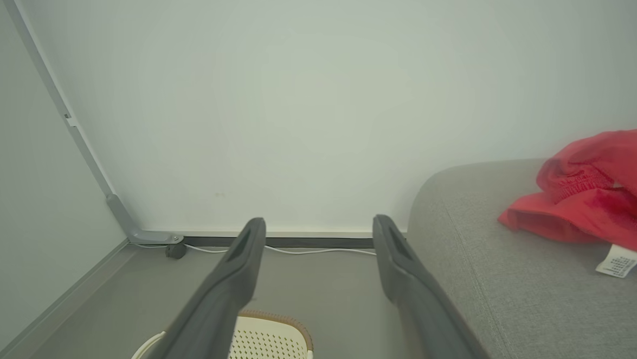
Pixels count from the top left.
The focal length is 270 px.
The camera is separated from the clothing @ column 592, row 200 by 9.8 in.
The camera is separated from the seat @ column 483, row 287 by 11.2 in.
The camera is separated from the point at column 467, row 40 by 22.7 in.
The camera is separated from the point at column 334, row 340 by 23.4 in.
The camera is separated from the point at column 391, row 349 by 22.0 in.
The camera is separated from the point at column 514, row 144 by 26.1 in.
